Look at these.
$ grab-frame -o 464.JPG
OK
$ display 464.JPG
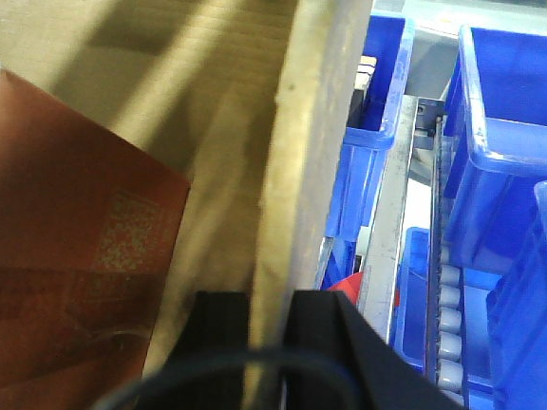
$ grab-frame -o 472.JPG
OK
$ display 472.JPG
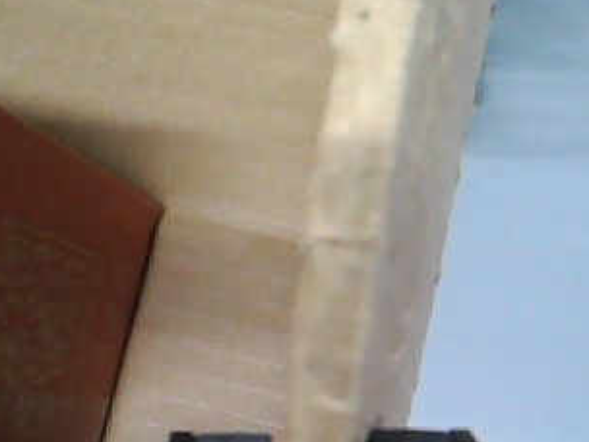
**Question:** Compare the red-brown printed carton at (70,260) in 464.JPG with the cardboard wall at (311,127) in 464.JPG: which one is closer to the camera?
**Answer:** cardboard wall

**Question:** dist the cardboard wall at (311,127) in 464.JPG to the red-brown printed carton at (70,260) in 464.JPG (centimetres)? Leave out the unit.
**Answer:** 12.8

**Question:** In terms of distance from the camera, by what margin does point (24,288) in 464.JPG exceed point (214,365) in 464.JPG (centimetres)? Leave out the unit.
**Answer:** 7.0

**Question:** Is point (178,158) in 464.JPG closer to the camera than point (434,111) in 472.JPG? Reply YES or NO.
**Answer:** NO

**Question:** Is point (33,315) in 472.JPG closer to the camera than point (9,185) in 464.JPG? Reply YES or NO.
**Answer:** NO

